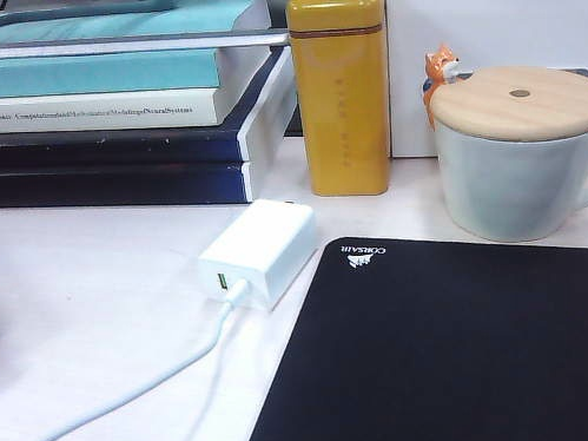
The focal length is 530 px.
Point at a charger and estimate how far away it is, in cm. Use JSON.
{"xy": [264, 248], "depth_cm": 31.0}
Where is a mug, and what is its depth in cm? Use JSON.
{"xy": [510, 191], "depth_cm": 31.3}
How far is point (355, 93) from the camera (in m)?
0.356
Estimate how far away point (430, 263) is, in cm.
32.4
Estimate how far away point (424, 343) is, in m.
0.272
